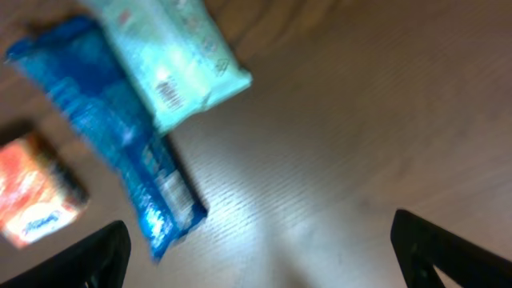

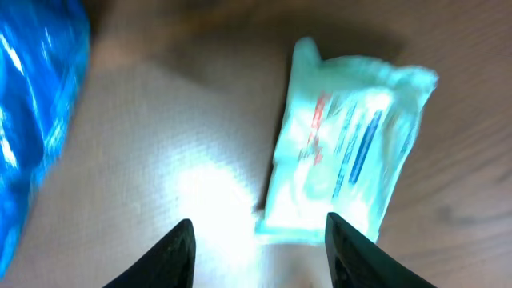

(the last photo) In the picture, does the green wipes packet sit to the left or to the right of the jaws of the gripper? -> right
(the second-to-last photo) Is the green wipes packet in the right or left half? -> left
